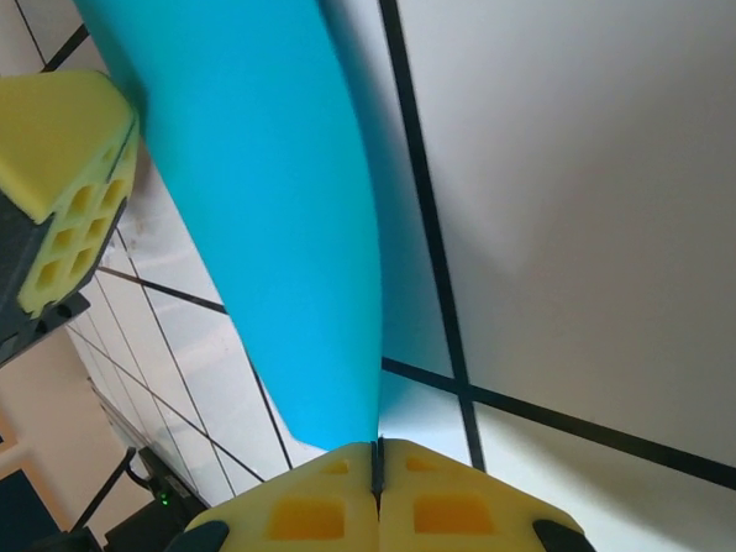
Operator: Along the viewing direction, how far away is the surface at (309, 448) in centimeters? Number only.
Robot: 17.3
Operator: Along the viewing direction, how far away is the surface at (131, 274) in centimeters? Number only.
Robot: 25.3
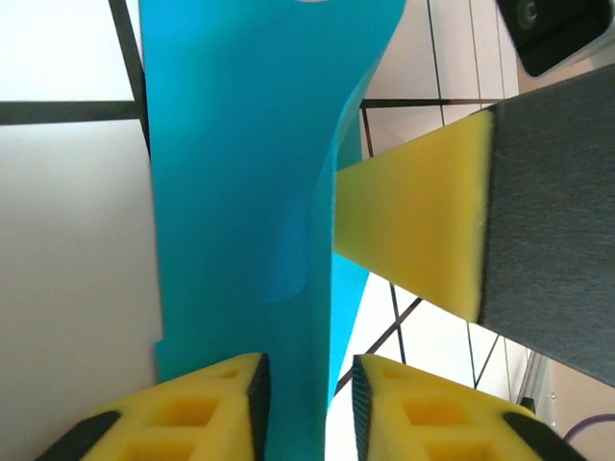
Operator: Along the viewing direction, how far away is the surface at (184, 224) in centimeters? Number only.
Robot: 9.0
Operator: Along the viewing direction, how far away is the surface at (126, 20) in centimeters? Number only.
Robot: 8.1
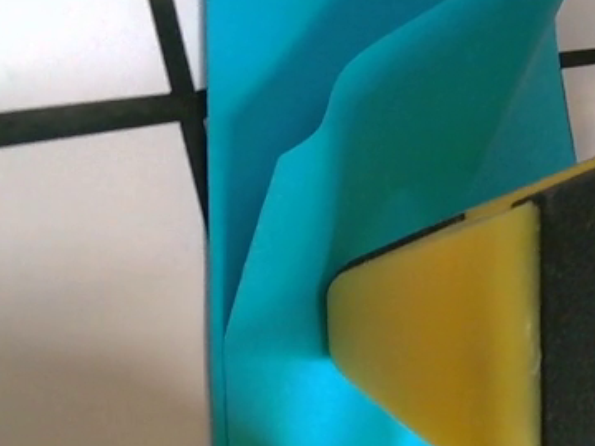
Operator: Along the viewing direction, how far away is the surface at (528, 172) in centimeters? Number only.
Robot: 14.0
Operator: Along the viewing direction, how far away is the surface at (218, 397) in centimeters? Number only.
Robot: 8.9
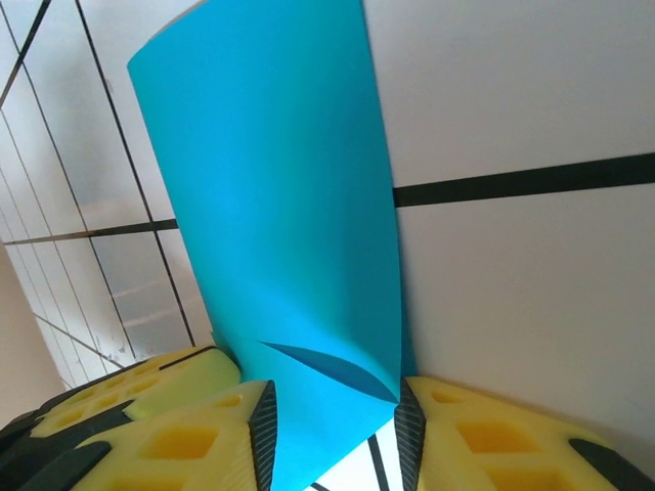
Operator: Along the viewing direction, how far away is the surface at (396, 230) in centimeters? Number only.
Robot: 8.3
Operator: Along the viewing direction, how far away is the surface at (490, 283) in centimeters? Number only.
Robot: 7.3
